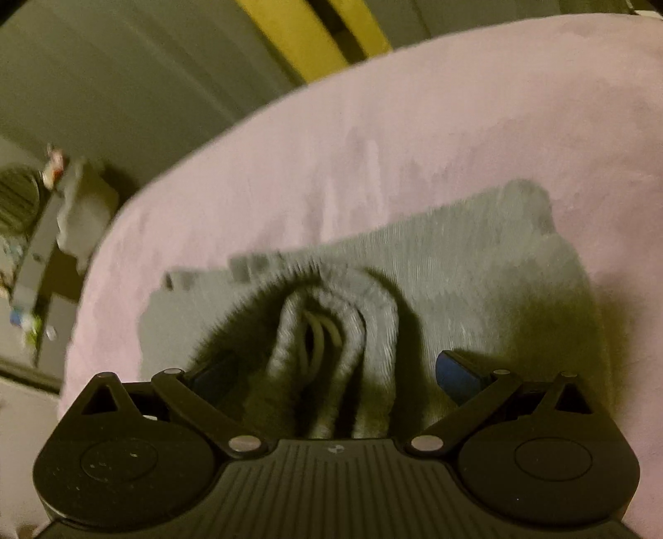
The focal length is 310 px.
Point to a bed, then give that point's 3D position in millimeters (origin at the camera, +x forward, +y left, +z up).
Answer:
(414, 137), at (258, -68, 137)

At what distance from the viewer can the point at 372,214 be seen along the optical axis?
9.71 inches

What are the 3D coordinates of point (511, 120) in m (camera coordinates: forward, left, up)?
(0.216, -0.152, 0.146)

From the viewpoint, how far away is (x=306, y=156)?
0.316 metres

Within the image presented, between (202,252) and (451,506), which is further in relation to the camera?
(202,252)

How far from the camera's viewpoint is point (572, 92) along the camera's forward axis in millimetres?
190

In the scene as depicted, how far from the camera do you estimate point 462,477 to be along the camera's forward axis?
0.152 feet

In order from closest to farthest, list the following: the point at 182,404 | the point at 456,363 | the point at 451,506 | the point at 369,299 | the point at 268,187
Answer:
the point at 451,506
the point at 182,404
the point at 456,363
the point at 369,299
the point at 268,187

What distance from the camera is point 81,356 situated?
445 millimetres

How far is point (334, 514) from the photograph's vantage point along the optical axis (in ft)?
0.131

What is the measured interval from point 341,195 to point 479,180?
12.3 cm

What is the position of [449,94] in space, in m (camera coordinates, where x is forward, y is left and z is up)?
(0.257, -0.109, 0.193)

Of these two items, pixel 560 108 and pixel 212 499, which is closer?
pixel 212 499

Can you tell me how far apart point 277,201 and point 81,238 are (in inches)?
64.48

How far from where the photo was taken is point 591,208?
0.543 ft

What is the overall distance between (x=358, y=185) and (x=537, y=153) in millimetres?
160

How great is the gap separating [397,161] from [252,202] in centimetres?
16.8

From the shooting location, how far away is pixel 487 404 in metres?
0.071
